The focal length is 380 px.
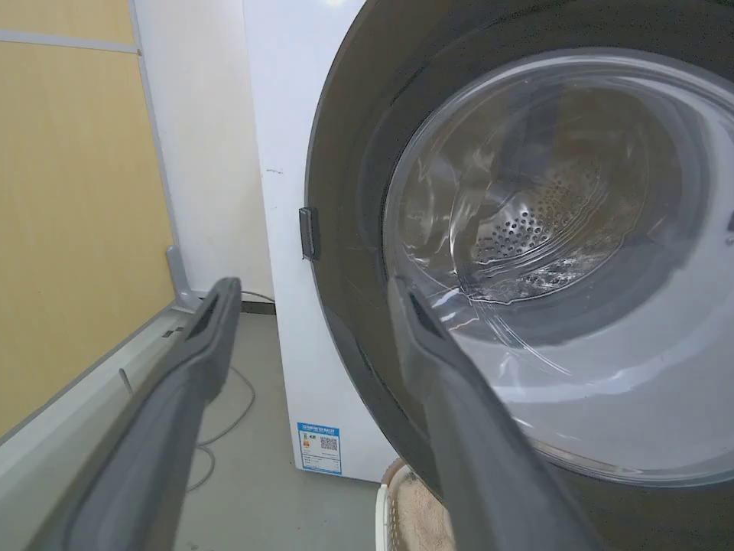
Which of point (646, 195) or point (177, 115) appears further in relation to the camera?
point (177, 115)

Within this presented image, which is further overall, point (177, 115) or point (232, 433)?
point (177, 115)

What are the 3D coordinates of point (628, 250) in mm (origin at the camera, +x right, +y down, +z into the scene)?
(290, -28, 446)

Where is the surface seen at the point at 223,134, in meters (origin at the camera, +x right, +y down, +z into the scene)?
(-0.387, -0.380, 0.961)

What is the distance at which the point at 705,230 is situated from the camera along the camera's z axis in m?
0.41

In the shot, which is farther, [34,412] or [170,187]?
[170,187]

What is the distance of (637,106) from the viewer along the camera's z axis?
0.36 meters

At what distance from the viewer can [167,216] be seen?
1048 millimetres

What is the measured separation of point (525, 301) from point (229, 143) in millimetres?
838

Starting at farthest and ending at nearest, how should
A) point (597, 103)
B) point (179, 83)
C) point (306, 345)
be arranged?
point (179, 83) > point (306, 345) > point (597, 103)

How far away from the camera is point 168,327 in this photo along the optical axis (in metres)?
1.10

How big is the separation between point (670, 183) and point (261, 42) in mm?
442

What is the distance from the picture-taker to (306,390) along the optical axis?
56.6 centimetres

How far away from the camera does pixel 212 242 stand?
1.11 meters

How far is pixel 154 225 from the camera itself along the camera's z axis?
3.251ft

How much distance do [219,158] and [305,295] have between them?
69.3 centimetres

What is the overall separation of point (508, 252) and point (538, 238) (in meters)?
0.04

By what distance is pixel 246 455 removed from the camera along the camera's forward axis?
71.5 centimetres

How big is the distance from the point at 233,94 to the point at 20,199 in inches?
21.21

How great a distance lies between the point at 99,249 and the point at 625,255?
0.99 metres

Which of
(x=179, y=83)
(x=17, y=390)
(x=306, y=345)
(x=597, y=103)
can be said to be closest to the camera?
(x=597, y=103)

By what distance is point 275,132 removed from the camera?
0.40 metres

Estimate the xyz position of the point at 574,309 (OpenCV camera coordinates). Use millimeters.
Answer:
(248, 41, 480)
